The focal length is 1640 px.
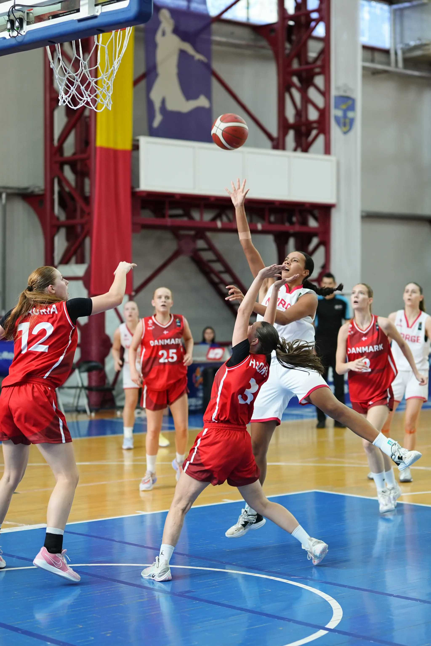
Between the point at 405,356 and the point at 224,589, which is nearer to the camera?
the point at 224,589

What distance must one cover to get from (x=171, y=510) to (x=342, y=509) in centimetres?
416

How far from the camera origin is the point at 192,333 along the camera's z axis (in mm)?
36480

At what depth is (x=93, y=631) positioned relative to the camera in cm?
775

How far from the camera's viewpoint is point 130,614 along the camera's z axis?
823 cm

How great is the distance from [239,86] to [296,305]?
1004 inches

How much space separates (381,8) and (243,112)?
22.5ft

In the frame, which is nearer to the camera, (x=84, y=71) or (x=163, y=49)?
(x=84, y=71)

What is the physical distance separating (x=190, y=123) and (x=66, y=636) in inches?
947

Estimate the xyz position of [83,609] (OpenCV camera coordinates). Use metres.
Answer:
(-0.67, 1.46, 8.35)

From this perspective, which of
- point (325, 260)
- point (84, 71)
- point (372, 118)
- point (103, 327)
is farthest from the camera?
point (372, 118)

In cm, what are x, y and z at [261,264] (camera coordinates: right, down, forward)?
(31, -40, 1118)

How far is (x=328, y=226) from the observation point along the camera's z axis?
110 ft

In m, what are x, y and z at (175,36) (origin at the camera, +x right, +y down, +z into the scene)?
(-0.73, -5.30, 30.35)

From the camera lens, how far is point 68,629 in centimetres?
777

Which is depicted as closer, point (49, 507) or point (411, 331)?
point (49, 507)

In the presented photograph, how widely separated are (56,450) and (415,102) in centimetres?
3496

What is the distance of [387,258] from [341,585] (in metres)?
33.1

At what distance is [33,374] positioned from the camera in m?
9.27

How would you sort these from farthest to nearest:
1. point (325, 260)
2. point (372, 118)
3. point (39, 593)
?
point (372, 118), point (325, 260), point (39, 593)

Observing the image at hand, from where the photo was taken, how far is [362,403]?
14.0 meters

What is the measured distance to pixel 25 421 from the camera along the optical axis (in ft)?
29.8

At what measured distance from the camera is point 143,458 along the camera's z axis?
1866 cm
